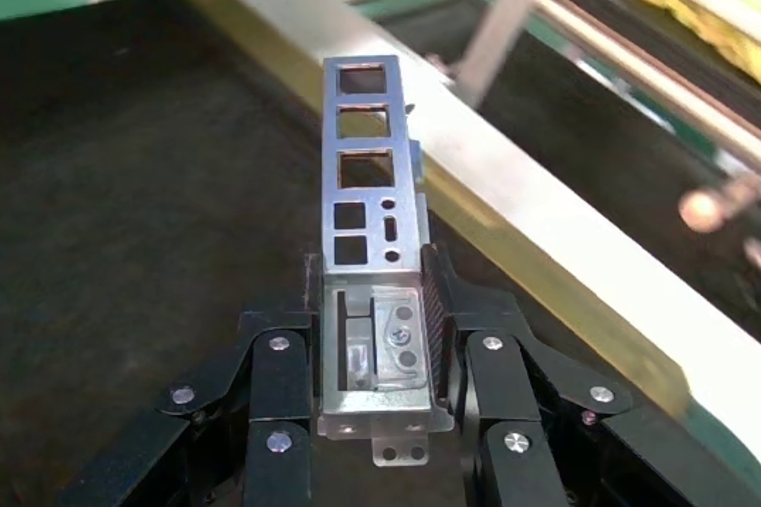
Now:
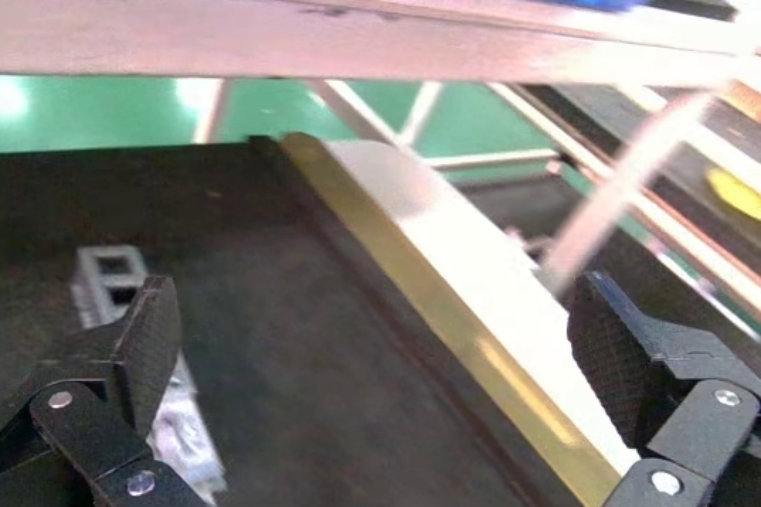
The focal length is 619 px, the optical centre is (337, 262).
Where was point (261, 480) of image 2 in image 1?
[222, 296]
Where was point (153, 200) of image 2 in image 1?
[62, 64]
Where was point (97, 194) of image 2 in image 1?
[2, 66]
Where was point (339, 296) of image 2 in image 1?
[264, 130]
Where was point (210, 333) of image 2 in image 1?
[148, 180]
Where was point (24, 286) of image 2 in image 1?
out of view
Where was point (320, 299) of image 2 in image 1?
[247, 135]
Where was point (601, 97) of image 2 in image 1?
out of view
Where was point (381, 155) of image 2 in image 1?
out of view
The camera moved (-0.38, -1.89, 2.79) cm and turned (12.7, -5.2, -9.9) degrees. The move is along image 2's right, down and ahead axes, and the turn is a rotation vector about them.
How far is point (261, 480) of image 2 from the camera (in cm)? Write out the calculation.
Match in image 1: (222, 296)
Lens distortion: small
Without the rotation = (222, 296) rotated by (-12.7, 5.2, 9.9) degrees = (260, 419)
Parallax in y = 419 − 480 = -61 px
Pixels from centre = 419 − 262 = 157 px
Depth = (focal length × move down − pixels from centre × move ahead) ÷ parallax = (619 × (-1.89) − 157 × 2.79) ÷ (-61) = (-1169.91 − 438.03) ÷ (-61) = -1607.94 ÷ (-61) = 26.4 cm
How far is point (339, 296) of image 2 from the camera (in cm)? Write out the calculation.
Match in image 1: (264, 130)
Lens distortion: small
Without the rotation = (264, 130) rotated by (-12.7, 5.2, 9.9) degrees = (333, 263)
Parallax in y = 263 − 296 = -33 px
Pixels from centre = 263 − 262 = 1 px
Depth = (focal length × move down − pixels from centre × move ahead) ÷ parallax = (619 × (-1.89) − 1 × 2.79) ÷ (-33) = (-1169.91 − 2.79) ÷ (-33) = -1172.7 ÷ (-33) = 35.5 cm
